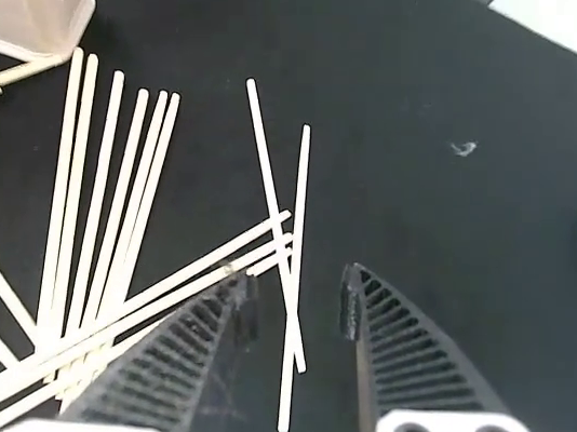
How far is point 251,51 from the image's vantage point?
1.105ft

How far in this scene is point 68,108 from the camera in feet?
0.94

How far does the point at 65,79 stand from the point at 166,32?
72 millimetres

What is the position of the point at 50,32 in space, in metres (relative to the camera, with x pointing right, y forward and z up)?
(-0.140, 0.287, 0.108)

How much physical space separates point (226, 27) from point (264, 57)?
0.03 meters

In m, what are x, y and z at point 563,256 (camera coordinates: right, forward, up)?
(0.207, 0.371, -0.030)

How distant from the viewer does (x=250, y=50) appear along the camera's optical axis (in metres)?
0.34

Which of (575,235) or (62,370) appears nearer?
(62,370)

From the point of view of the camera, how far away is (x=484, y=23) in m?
0.42

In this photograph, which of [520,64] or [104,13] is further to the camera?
[520,64]

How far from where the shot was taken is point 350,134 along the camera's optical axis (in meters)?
0.34

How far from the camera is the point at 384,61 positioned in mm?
371

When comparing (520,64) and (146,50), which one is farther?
(520,64)

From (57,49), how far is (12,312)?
0.16 metres

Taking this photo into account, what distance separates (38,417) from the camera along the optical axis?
0.24m

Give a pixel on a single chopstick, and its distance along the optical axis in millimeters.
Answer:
(302,193), 316 millimeters

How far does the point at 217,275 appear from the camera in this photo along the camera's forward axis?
286 millimetres

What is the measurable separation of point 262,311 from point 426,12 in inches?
11.14
